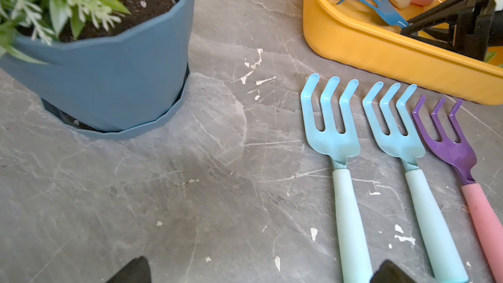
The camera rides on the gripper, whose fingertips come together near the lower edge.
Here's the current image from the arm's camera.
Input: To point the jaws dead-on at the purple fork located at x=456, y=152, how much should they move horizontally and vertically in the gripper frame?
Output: To line the gripper up with the purple fork located at x=456, y=152 in its own frame, it should move 0.251 meters right and 0.058 meters down.
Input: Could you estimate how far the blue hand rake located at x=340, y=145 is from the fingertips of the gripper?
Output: The fingertips are 0.196 meters from the blue hand rake located at x=340, y=145.
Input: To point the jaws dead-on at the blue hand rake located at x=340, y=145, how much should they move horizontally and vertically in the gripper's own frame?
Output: To center the blue hand rake located at x=340, y=145 on the tool axis, the gripper moves 0.093 meters right and 0.036 meters down.
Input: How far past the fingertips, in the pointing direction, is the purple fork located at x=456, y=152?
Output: Looks like 0.193 meters.
